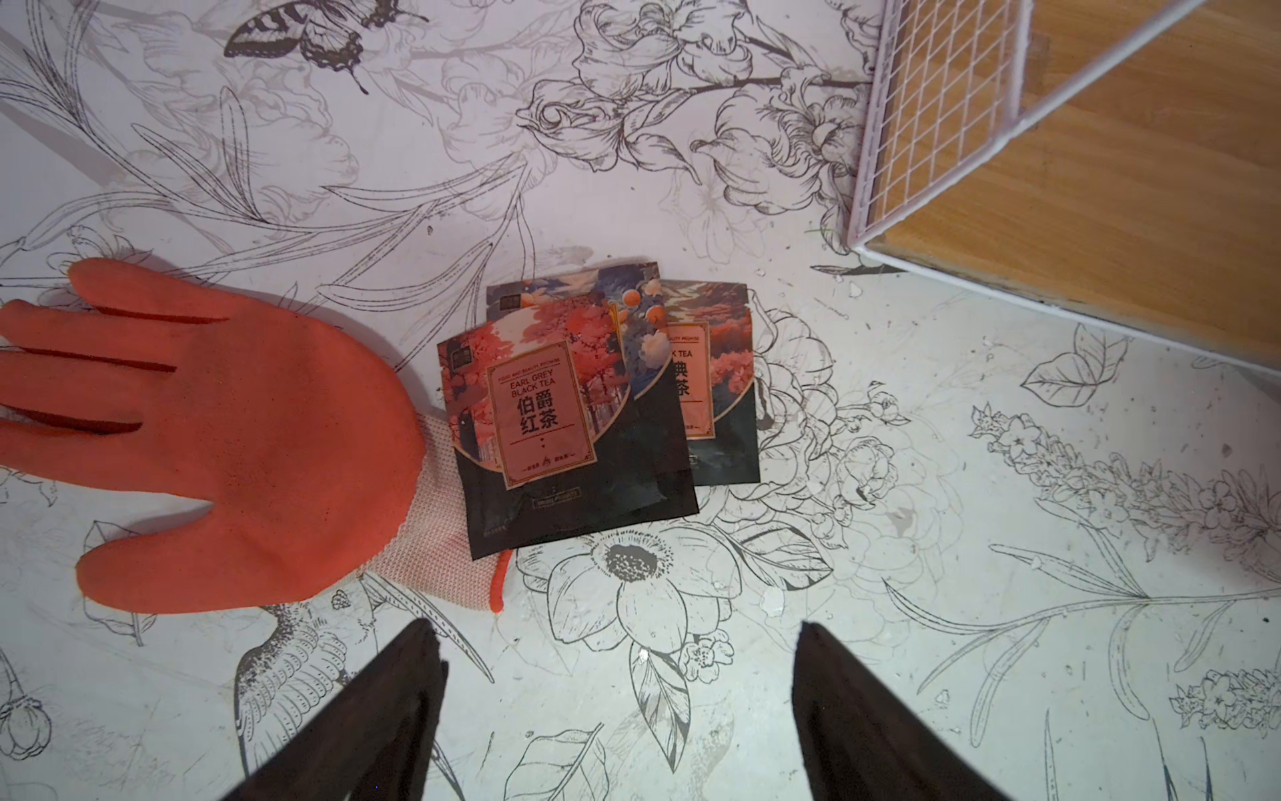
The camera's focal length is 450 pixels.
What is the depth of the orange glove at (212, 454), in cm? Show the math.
Actual size ≈ 12.2 cm
Endpoints: (212, 289), (212, 609)
Apparent size = 609 - 289 = 320 px
Distance from the camera = focal length · actual size / apparent size = 450 · 12.2 / 320 = 17.2 cm
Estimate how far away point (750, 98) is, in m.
0.226
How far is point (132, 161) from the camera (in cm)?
20.0
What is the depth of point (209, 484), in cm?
17.5
